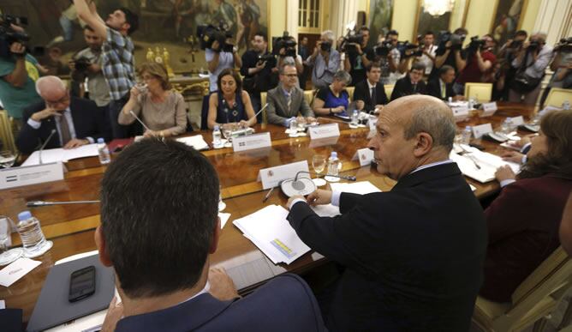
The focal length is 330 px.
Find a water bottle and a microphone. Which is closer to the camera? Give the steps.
Water bottle: at (32, 235), depth ≈ 110.0 cm
Microphone: at (57, 203), depth ≈ 135.1 cm
Compare the depths: 110.0 < 135.1
Answer: water bottle
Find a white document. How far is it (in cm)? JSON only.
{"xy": [62, 154], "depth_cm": 181.4}
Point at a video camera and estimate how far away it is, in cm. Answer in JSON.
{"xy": [213, 36], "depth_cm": 335.6}
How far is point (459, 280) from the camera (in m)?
0.930
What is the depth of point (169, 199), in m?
0.666
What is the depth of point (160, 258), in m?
0.651
